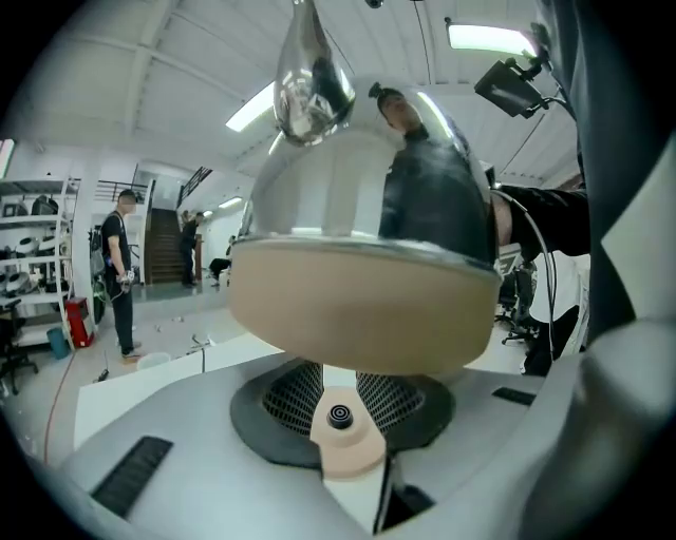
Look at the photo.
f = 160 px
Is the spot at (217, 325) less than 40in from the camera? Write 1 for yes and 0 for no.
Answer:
0
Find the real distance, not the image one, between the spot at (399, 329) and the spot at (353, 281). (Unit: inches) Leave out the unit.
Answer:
1.6
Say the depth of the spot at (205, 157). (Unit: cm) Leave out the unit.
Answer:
197.8
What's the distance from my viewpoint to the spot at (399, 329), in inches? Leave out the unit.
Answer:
3.4
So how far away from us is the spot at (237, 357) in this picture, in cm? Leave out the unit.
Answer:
33.6
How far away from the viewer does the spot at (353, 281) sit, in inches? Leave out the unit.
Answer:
3.4
